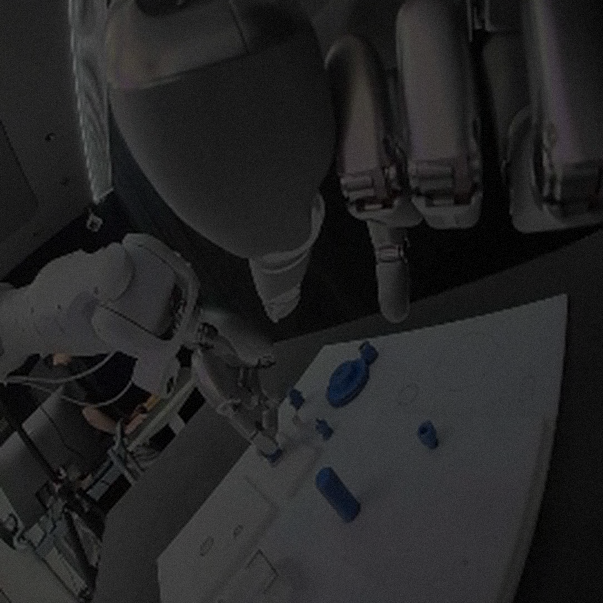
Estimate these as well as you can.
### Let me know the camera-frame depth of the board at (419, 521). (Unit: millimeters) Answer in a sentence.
The range from the camera to the board at (419, 521) is 160 mm.

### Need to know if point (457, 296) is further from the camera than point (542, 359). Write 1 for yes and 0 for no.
1

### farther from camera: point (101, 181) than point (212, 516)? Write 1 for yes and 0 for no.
1

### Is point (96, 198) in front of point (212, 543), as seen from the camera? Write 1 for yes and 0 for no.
0

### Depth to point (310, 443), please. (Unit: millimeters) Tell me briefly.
Point (310, 443) has a depth from the camera of 333 mm.

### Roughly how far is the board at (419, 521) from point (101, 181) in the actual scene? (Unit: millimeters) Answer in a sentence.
Taking depth into account, the board at (419, 521) and point (101, 181) are 3443 mm apart.

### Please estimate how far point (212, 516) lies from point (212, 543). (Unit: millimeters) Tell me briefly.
Between point (212, 516) and point (212, 543), the distance is 48 mm.

